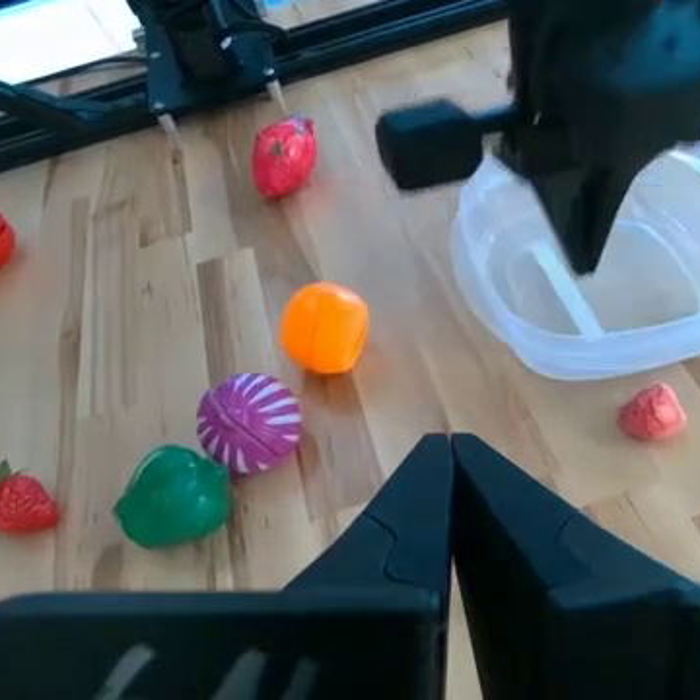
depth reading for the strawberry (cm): 33.9
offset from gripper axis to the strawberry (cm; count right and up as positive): -21.7, -13.7
